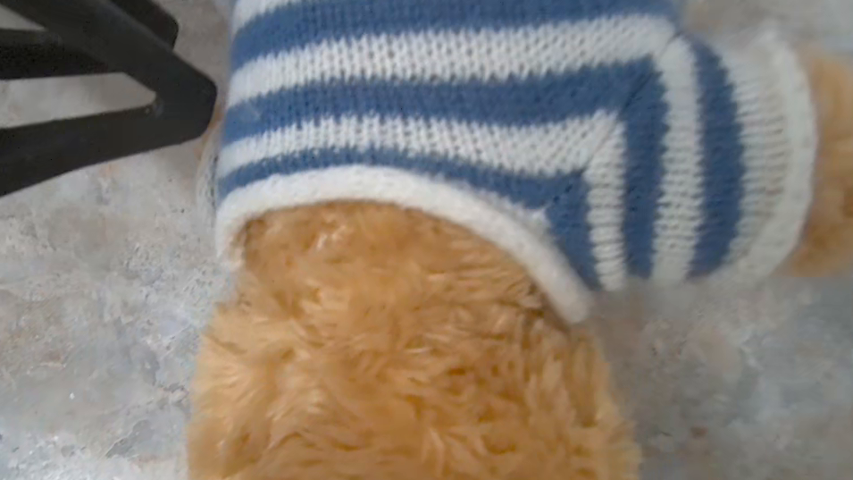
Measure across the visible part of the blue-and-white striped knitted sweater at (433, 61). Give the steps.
Real size ~ 11.5 cm
Edge pixels: (231, 71), (784, 46)
Size in pixels = sqrt((784 - 231)**2 + (71 - 46)**2) = 554 px
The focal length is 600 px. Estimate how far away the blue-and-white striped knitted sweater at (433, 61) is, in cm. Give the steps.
Distance from the camera = focal length * real size / size in pixels = 600 * 11.5 / 554 = 12.5 cm
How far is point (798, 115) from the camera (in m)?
0.111
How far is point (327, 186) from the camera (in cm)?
12.1
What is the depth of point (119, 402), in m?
0.227
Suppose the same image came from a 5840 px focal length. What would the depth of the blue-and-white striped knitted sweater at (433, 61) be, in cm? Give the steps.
Distance from the camera = focal length * real size / size in pixels = 5840 * 11.5 / 554 = 121.2 cm
